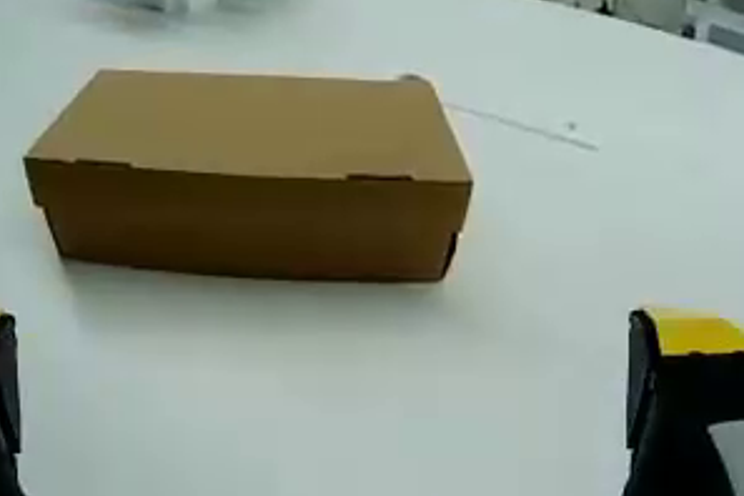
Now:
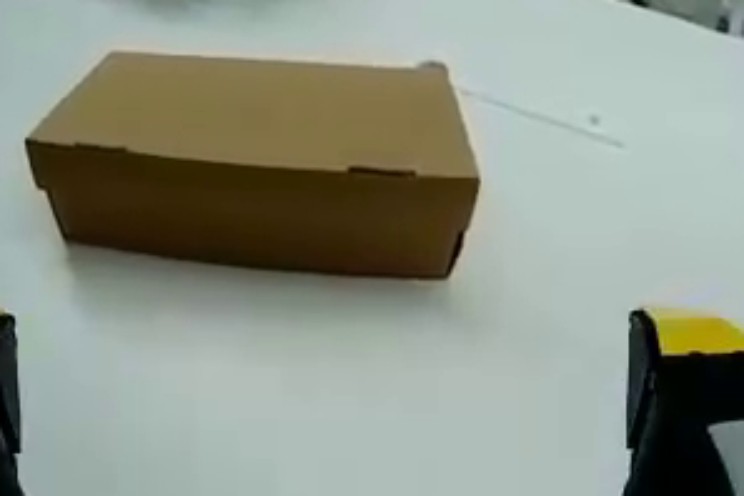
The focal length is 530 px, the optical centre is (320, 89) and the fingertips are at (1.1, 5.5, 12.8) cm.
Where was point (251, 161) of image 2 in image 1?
[252, 172]
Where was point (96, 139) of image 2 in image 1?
[96, 154]
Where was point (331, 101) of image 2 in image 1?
[323, 113]
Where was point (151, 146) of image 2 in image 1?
[150, 160]
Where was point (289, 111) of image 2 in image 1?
[283, 123]
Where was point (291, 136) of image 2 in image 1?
[289, 147]
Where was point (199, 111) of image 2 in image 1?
[196, 125]
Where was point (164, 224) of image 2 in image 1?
[163, 237]
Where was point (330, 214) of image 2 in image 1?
[326, 222]
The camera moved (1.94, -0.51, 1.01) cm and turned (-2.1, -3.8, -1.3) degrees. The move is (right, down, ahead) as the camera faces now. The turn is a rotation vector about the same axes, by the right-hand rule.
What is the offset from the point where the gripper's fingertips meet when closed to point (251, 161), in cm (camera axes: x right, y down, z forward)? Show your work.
Match in image 1: (252, 172)
Lens distortion: small
Without the rotation = (252, 172) rotated by (2.1, 3.8, 1.3) degrees = (286, 151)
Disparity in x = 286 - 251 = 35 px
Pixels from centre = 286 - 320 = -34 px
Depth = (focal length × move right - pixels from centre × move ahead) / disparity = (530 × 1.94 - (-34) × 1.01) / 35 = (1028.2 - (-34.34)) / 35 = 1062.54 / 35 = 30.4 cm
Right of the camera = (x - centre x) × depth / focal length = (251 - 320) × 30.4 / 530 = -4.0 cm
Down from the camera = (y - centre y) × depth / focal length = (161 - 89) × 30.4 / 530 = 4.1 cm
From the fingertips = (right, down, depth) - fingertips = (-4.0, 4.1, 30.4) - (1.1, 5.5, 12.8) = (-5.1, -1.4, 17.6) cm
If I closed now, would that point be between the fingertips? no
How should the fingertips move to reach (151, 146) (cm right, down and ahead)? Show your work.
Match in image 1: (150, 160)
Lens distortion: small
Without the rotation = (150, 160) rotated by (2.1, 3.8, 1.3) degrees = (187, 136)
Disparity in x = 187 - 151 = 36 px
Pixels from centre = 187 - 320 = -133 px
Depth = (focal length × move right - pixels from centre × move ahead) / disparity = (530 × 1.94 - (-133) × 1.01) / 36 = (1028.2 - (-134.33)) / 36 = 1162.53 / 36 = 32.3 cm
Right of the camera ≈ -10.7 cm
Down from the camera ≈ 3.6 cm
From the fingertips = (right, down, depth) - fingertips = (-10.7, 3.6, 32.3) - (1.1, 5.5, 12.8) = (-11.8, -1.9, 19.5) cm
If I closed now, would that point be between the fingertips? no
